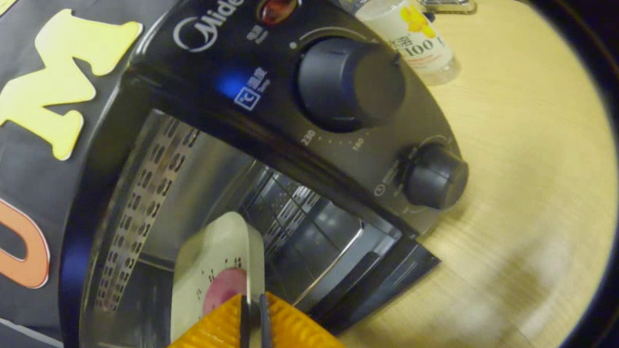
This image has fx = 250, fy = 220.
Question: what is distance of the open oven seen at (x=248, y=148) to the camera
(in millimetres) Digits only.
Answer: 82

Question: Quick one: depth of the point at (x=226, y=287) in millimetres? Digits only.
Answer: 144

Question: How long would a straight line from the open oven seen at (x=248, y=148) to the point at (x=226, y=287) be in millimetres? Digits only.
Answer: 121

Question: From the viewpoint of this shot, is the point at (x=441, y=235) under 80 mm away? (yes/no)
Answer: no

